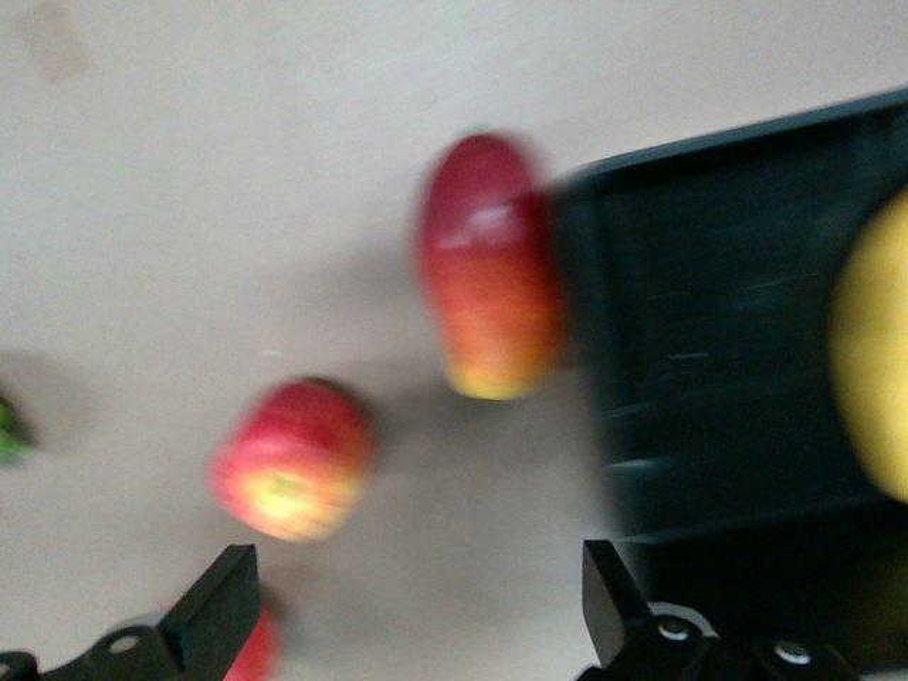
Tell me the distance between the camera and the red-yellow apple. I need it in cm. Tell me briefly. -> It's roughly 24.3 centimeters from the lens.
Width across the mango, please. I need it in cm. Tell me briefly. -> I'd estimate 5.7 centimeters.
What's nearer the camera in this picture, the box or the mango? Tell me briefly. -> The mango is nearer.
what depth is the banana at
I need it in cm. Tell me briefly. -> It's about 26.9 centimeters away.
